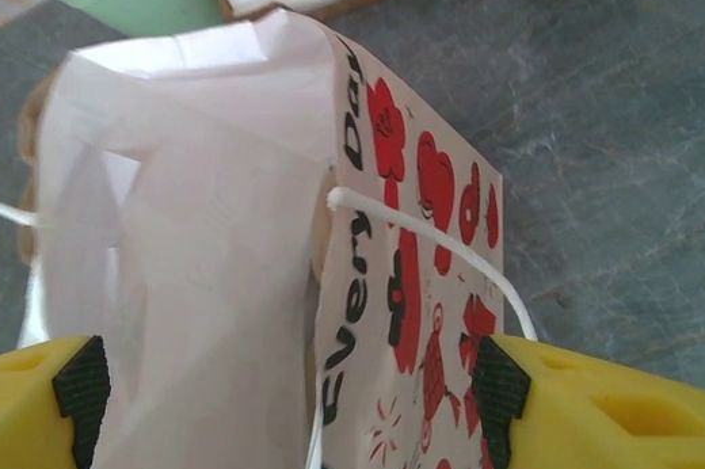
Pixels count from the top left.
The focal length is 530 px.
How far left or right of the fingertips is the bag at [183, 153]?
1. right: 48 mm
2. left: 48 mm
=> 2
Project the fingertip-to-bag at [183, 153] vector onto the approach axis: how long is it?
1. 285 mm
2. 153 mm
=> 2
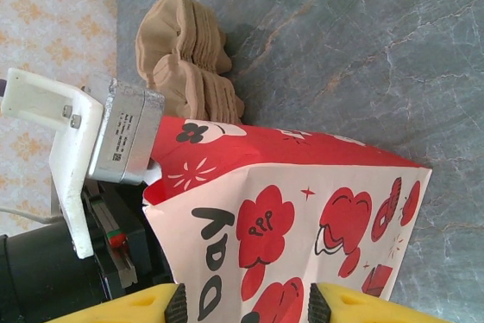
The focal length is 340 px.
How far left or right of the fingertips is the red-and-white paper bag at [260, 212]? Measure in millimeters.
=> right: 6 mm
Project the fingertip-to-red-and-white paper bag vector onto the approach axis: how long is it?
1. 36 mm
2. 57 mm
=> 2
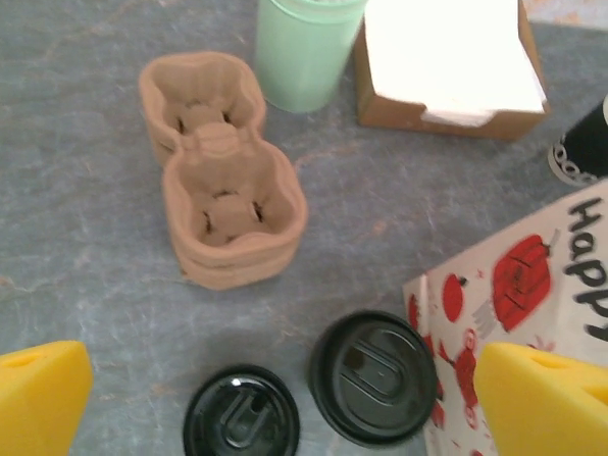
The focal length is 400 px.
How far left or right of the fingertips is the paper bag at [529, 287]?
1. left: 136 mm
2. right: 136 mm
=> 2
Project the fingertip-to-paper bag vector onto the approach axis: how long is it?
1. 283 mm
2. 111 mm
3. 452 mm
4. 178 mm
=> 2
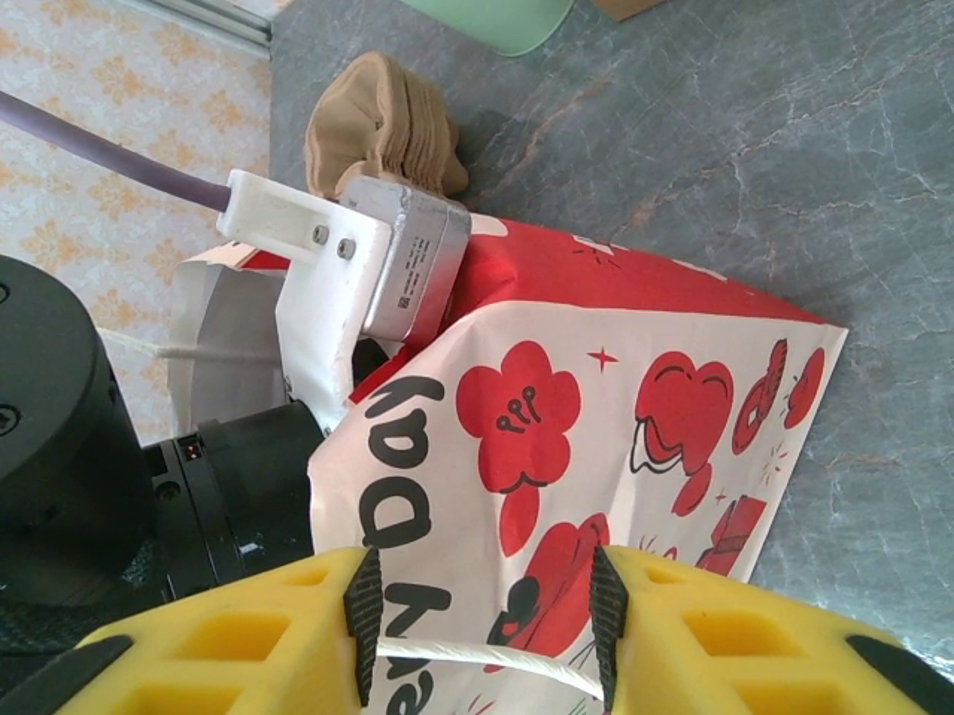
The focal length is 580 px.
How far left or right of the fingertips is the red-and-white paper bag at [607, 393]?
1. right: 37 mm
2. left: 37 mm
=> 1
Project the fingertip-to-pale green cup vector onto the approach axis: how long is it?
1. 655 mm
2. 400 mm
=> 2
